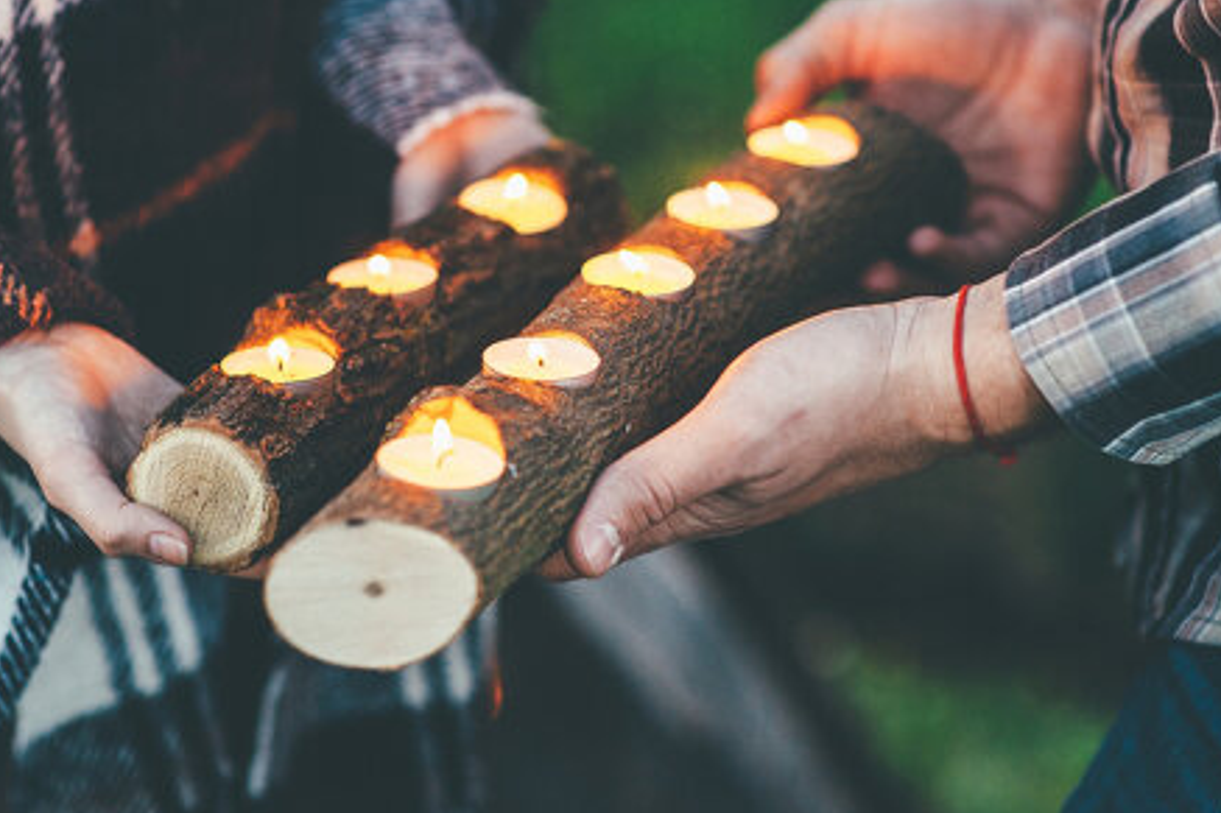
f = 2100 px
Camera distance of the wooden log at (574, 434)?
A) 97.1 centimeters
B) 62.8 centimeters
B) 62.8 centimeters
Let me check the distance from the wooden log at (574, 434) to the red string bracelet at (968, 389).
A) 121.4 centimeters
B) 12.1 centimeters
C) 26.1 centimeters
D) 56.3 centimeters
B) 12.1 centimeters
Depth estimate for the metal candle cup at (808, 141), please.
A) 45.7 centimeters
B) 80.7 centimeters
B) 80.7 centimeters
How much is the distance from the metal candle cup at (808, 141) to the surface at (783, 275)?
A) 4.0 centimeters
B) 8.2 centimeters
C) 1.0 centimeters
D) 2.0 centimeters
B) 8.2 centimeters
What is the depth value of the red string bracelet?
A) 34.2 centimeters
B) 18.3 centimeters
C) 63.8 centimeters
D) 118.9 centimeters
C) 63.8 centimeters
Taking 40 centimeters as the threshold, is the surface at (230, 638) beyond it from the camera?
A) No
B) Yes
B) Yes
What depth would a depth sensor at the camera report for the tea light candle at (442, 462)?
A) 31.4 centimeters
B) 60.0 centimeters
B) 60.0 centimeters
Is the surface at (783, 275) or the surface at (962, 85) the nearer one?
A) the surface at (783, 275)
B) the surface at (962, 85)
A) the surface at (783, 275)
